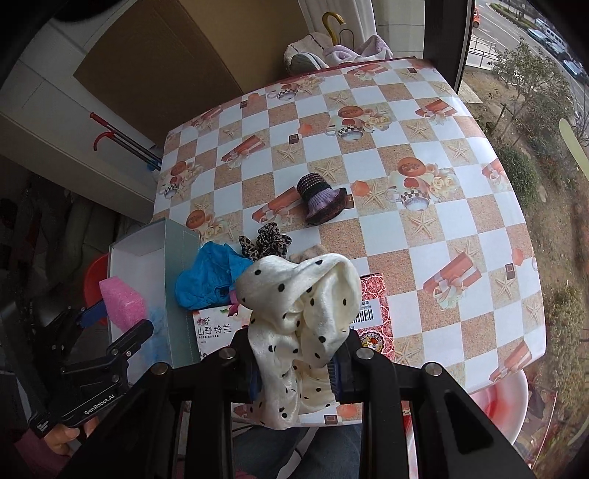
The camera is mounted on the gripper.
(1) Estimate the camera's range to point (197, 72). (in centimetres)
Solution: 51.8 cm
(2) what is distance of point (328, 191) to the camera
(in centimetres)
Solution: 32.1 cm
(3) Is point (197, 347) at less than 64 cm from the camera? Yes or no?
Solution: yes
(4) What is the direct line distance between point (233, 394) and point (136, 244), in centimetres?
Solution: 47.2 cm
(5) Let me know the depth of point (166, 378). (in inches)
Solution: 2.4 in
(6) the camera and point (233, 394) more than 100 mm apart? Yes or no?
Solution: no
